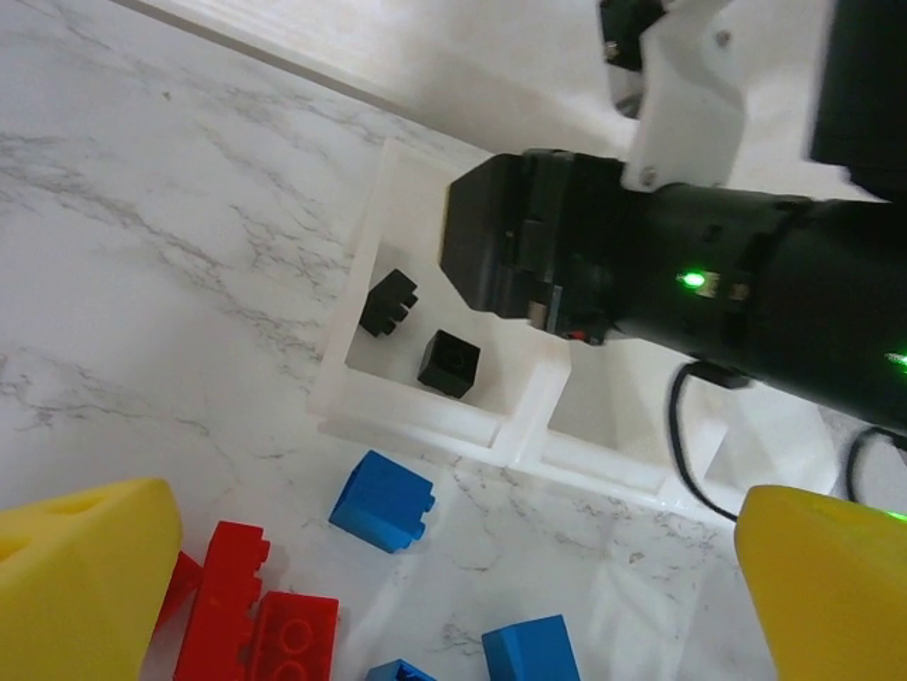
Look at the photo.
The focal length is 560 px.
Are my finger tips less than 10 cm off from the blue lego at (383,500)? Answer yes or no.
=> no
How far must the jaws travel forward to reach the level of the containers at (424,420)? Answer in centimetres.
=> 17.2 cm
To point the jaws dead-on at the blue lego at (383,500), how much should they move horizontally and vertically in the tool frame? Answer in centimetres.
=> left 3.7 cm / down 13.1 cm
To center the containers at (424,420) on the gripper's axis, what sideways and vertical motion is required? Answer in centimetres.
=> left 1.9 cm / down 11.5 cm
